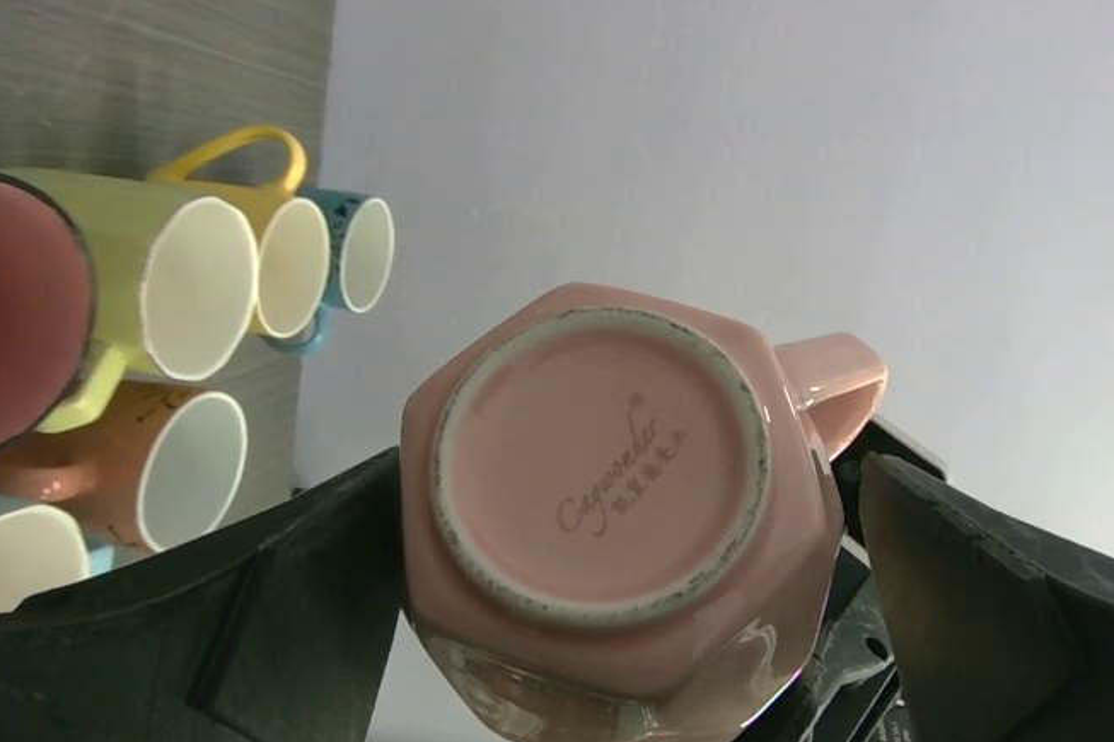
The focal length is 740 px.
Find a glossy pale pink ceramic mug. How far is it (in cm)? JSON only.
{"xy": [623, 437], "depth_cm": 10.5}
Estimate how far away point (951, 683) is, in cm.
10.3
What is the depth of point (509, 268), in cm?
68.3
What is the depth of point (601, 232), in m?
0.672
